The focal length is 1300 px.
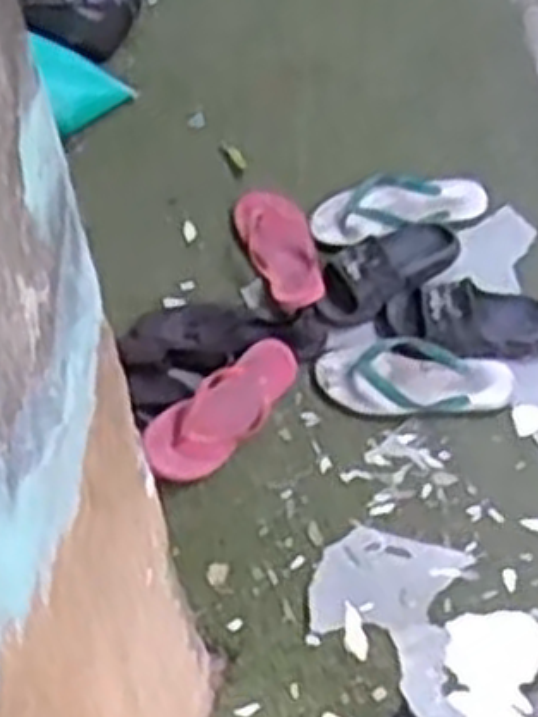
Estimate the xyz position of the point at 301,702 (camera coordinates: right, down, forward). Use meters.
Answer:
(0.038, 0.397, 1.474)

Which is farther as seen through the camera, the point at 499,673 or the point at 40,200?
the point at 499,673

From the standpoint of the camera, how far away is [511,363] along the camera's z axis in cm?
175.1

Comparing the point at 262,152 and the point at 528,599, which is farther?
the point at 262,152

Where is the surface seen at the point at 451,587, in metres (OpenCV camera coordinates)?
(0.218, 0.274, 1.552)

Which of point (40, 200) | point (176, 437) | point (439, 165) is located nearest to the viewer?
point (40, 200)

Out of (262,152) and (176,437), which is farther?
(262,152)

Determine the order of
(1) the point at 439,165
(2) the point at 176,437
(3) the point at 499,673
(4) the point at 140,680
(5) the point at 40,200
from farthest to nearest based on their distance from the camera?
(1) the point at 439,165, (2) the point at 176,437, (3) the point at 499,673, (4) the point at 140,680, (5) the point at 40,200

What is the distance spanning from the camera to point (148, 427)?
1.667m

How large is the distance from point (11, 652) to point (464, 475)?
1000 millimetres

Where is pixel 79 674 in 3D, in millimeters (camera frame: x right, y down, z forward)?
(-136, 228, 914)

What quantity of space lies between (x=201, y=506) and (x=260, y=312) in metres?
0.310

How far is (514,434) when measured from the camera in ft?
5.567

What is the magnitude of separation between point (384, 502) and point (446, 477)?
0.089 metres

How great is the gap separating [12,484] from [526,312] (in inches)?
45.73

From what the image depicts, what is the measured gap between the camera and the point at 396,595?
1.543 m

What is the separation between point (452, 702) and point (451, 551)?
0.621 feet

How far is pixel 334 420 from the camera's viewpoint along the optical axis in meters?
1.710

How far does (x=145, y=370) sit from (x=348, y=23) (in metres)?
0.815

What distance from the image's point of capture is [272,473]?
5.444 feet

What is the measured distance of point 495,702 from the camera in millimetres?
1488

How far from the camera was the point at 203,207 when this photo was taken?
1.985 m

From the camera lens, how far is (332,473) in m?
1.665
